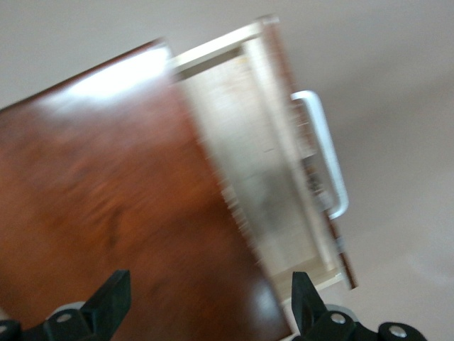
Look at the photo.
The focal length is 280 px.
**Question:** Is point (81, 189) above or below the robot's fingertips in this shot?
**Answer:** Above.

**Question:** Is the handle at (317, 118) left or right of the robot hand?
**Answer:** right

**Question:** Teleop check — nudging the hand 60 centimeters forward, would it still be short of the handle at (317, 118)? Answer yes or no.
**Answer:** No.

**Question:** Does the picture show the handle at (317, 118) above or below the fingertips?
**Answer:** Above.

